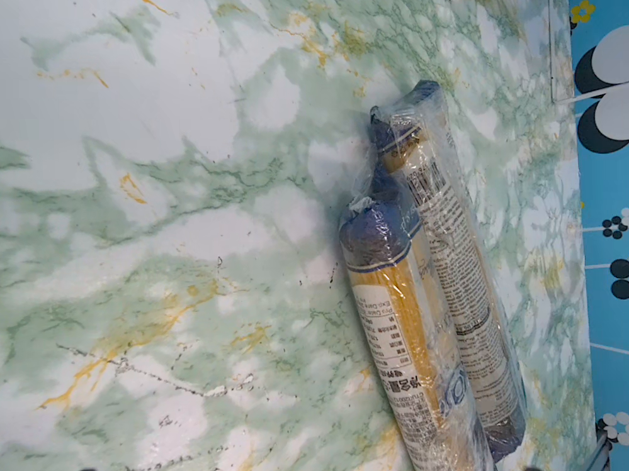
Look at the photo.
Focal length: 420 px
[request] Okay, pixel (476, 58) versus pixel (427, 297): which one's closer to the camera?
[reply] Pixel (427, 297)
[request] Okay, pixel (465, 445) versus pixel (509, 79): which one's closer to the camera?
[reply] Pixel (465, 445)
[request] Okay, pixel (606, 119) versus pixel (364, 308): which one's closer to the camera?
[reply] Pixel (364, 308)
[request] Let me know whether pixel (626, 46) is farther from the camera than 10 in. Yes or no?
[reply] Yes
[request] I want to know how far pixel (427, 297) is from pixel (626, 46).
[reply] 25.2 in
